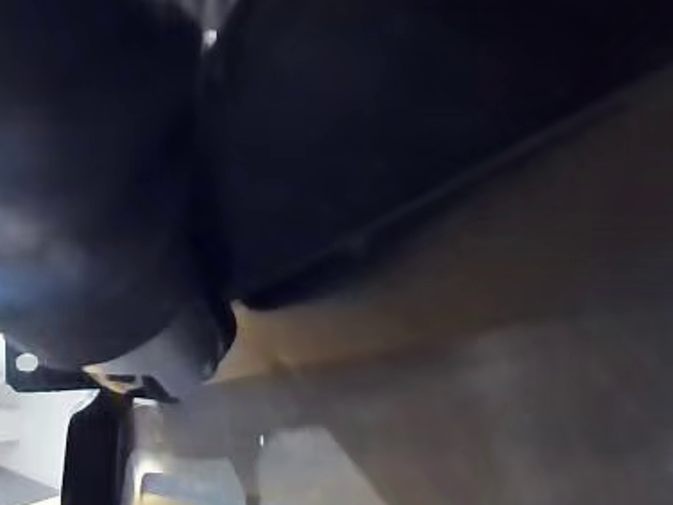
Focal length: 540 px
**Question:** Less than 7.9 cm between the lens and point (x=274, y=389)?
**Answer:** no

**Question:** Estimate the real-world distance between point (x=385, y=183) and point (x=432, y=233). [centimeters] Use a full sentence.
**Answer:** A string stretched from point (x=385, y=183) to point (x=432, y=233) would measure 1.0 cm.

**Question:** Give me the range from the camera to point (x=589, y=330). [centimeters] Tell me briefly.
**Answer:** The camera sees point (x=589, y=330) at a depth of 7.3 cm.

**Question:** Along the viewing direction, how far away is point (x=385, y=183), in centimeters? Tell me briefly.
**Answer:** Measured from the camera, point (x=385, y=183) is 8.4 cm away.

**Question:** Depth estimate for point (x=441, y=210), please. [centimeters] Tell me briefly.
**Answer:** The camera depth at point (x=441, y=210) is 8.4 cm.

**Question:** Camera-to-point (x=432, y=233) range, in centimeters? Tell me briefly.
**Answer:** Along the camera's viewing axis, point (x=432, y=233) is 8.5 cm out.

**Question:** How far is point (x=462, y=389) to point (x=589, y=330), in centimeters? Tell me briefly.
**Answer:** Between point (x=462, y=389) and point (x=589, y=330), the distance is 1.8 cm.

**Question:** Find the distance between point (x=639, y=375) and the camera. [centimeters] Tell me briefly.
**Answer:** Judging by eye, point (x=639, y=375) is 6.9 cm from the camera.

